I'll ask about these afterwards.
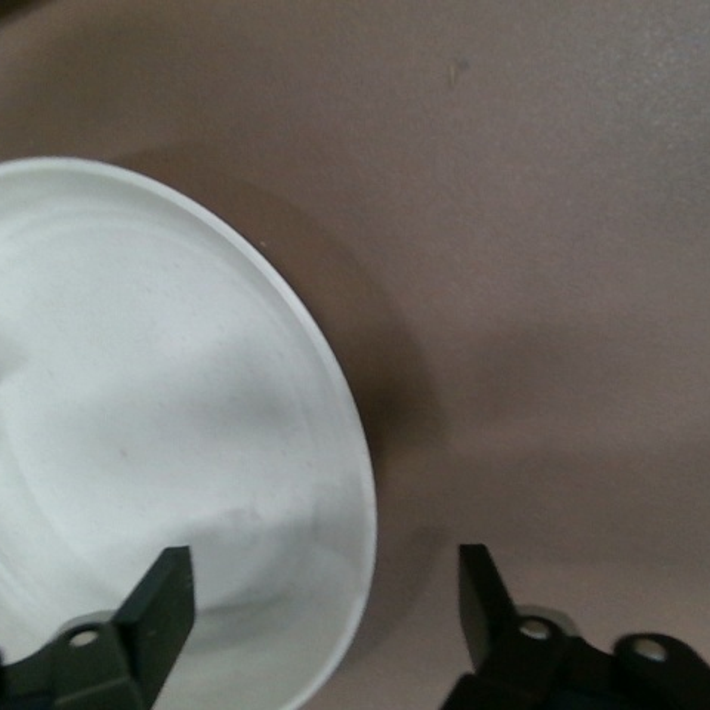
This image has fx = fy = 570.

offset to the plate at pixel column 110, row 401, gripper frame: left 7.7 cm, up 4.0 cm, forward 4.1 cm
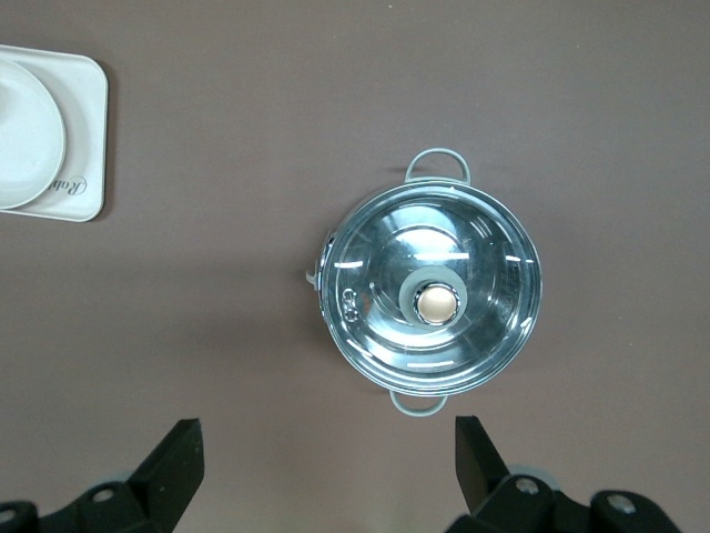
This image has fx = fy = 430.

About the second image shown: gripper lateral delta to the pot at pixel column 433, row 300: right 8.7 cm
